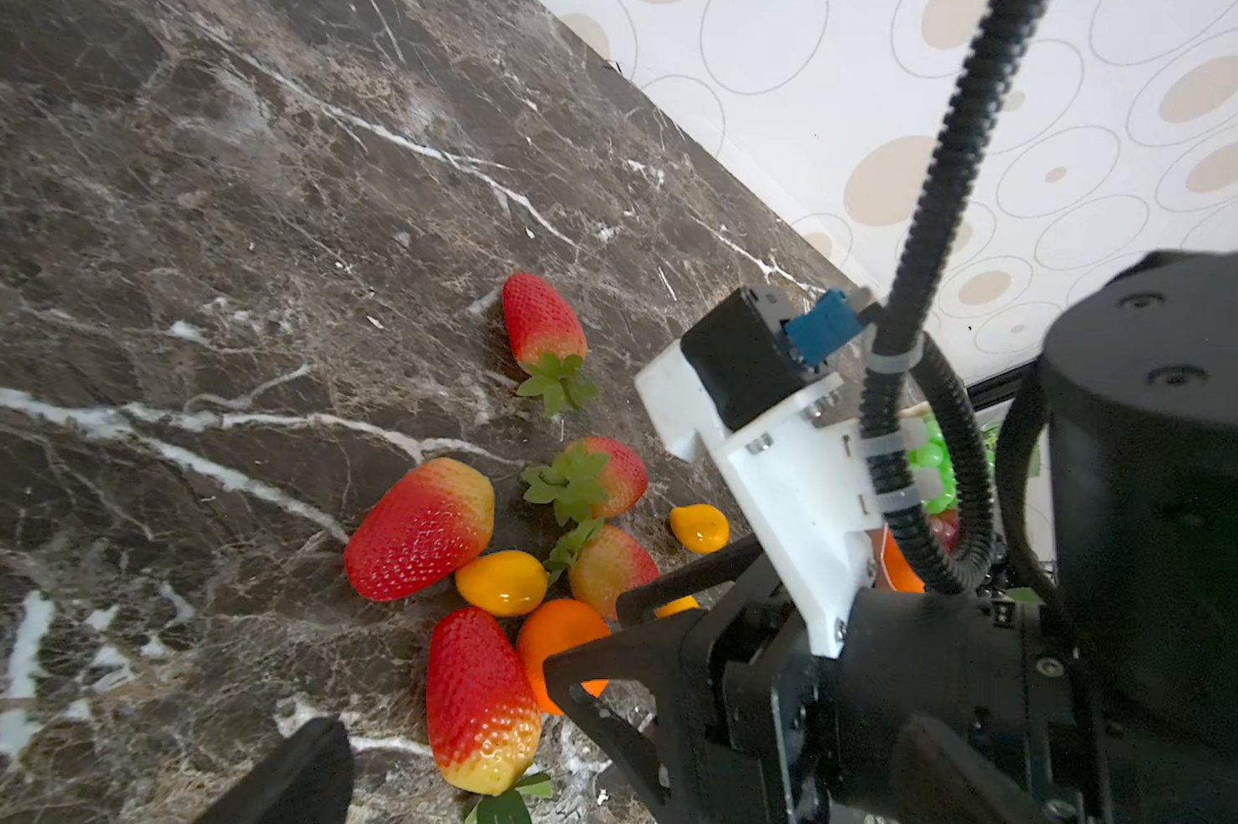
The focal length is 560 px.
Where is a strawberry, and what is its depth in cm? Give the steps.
Pixel: (420, 537)
Edge pixels: (392, 487), (448, 575)
Size in pixels = sqrt((448 - 392)^2 + (575 - 487)^2) = 104 px
Real size: about 3.8 cm
Distance from the camera = focal length * real size / size in pixels = 560 * 3.8 / 104 = 20.5 cm
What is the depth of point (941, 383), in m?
0.162
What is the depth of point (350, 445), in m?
0.228
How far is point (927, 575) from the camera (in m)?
0.155
